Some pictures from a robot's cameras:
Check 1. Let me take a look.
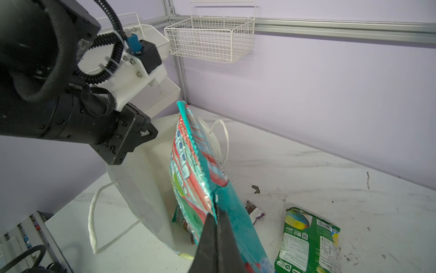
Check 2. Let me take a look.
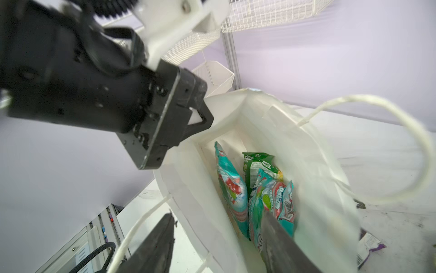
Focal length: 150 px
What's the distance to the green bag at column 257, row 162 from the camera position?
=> approx. 27.2 cm
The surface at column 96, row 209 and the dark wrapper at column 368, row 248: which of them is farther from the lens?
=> the surface at column 96, row 209
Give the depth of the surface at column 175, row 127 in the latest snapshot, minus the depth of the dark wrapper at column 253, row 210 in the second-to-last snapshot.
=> -33.9 cm
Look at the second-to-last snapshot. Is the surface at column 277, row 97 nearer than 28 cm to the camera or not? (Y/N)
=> N
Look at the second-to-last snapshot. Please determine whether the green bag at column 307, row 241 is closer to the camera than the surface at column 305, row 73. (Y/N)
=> Y
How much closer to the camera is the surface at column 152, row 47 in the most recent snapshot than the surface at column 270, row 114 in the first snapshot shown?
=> 57.6 cm
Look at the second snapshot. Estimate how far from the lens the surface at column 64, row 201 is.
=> approx. 45.4 cm
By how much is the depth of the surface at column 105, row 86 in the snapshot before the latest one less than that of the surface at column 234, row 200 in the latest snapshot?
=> 7.8 cm
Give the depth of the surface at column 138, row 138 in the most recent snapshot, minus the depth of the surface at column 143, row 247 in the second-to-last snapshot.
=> -30.9 cm
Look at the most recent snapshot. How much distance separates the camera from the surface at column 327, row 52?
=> approx. 47.2 cm
